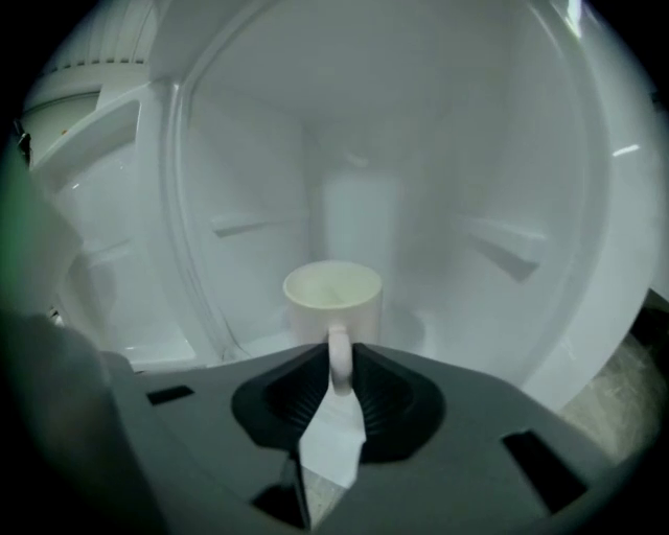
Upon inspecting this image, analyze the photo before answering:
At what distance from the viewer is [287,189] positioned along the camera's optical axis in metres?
0.194

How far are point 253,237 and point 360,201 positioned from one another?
0.137 m

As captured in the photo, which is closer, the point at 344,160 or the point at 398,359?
the point at 398,359

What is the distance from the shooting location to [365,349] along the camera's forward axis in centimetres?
9.5

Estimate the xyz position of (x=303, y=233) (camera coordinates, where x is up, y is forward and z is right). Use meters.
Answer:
(0.049, 0.233, -0.052)

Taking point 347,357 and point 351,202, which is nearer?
point 347,357

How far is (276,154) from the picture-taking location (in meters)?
0.165

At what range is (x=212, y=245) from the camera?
13.2 cm

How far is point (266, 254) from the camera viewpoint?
187 millimetres

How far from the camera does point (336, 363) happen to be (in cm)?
9.7

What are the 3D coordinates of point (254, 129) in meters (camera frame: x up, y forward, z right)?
(0.155, 0.132, -0.094)

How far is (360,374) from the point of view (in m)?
0.092

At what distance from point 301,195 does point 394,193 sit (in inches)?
5.04

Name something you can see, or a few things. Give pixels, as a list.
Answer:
- cream cup [331, 298]

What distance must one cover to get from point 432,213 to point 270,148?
0.202 metres

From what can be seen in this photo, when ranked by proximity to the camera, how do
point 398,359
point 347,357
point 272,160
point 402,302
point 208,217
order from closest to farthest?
point 398,359, point 347,357, point 208,217, point 272,160, point 402,302

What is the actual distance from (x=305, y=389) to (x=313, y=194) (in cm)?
22.7

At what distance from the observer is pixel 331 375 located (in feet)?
0.317
